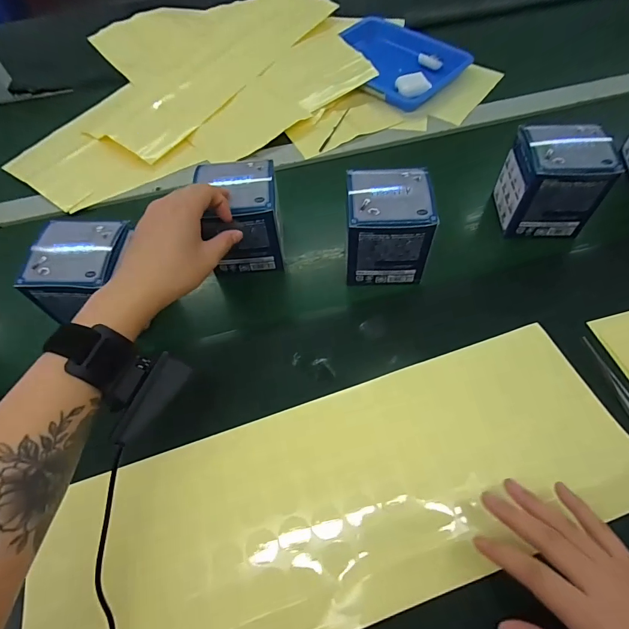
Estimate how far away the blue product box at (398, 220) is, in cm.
40.2
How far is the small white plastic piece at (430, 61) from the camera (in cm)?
64.0
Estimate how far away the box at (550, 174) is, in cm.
42.6
